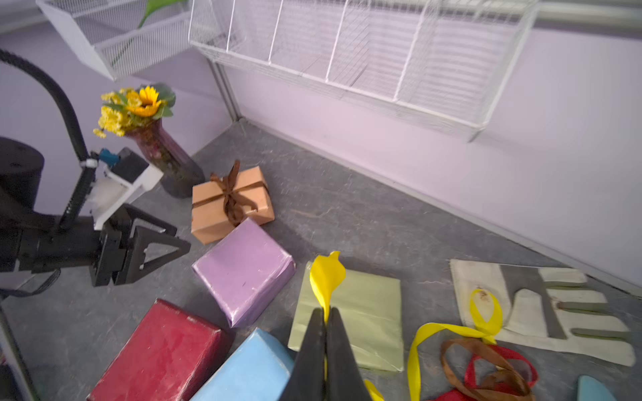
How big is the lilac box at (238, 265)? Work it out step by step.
True size ≈ 14.6 cm
Edges: (219, 242), (270, 302)
Size in the image = √((270 − 219)² + (302 − 242)²) = 79 px
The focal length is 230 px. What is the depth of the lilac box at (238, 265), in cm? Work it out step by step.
Depth = focal length × true size ÷ size in the image = 230 × 14.6 ÷ 79 = 42.5 cm
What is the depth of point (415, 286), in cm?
45.0
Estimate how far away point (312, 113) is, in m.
0.619
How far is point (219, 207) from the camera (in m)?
0.512
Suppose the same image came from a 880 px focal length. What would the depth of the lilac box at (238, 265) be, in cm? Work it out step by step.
Depth = focal length × true size ÷ size in the image = 880 × 14.6 ÷ 79 = 162.6 cm
